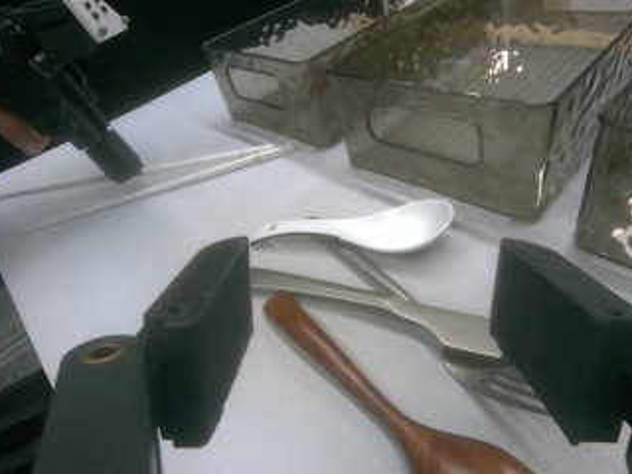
Checking: how far is the spot at pixel [170, 62] from the wooden spoon seen at [360, 390]? Answer in millimetres. A rough figure will do. Answer in a sentence.
The spot at pixel [170, 62] and the wooden spoon seen at [360, 390] are 1338 mm apart.
What is the distance between the camera and the wooden spoon seen at [360, 390]? Answer in millimetres. A rough figure will do. Answer in a sentence.
The wooden spoon seen at [360, 390] appears at a camera distance of 192 mm.
Which would the camera see as farther away: the spot at pixel [488, 372] or the spot at pixel [44, 70]? Answer in a sentence.
In terms of distance to the camera, between the spot at pixel [488, 372] and the spot at pixel [44, 70] the larger belongs to the spot at pixel [44, 70].
Say how far the spot at pixel [324, 241] is from the spot at pixel [307, 46]. Answer in millimetres. A rough figure will do. Answer in a sentence.
Measured in 3D, the distance from the spot at pixel [324, 241] to the spot at pixel [307, 46] is 312 mm.
Estimate the true distance between the spot at pixel [593, 190] and the spot at pixel [44, 70]. Answer in millimetres. A rough figure will do. Answer in a sentence.
The segment joining the spot at pixel [593, 190] and the spot at pixel [44, 70] has a length of 352 mm.
The spot at pixel [170, 62] is how far from the camera? Answer in millimetres. A rough figure will do. Answer in a sentence.
From where the picture was taken, the spot at pixel [170, 62] is about 1302 mm away.
distance camera the spot at pixel [307, 46]
Answer in millimetres. A rough figure will do. Answer in a sentence.
In this image, the depth of the spot at pixel [307, 46] is roughly 494 mm.
What's the camera's distance to the spot at pixel [498, 44]? Answer in millimetres. A rough figure will do. Answer in a sentence.
In camera coordinates, the spot at pixel [498, 44] has a depth of 439 mm.
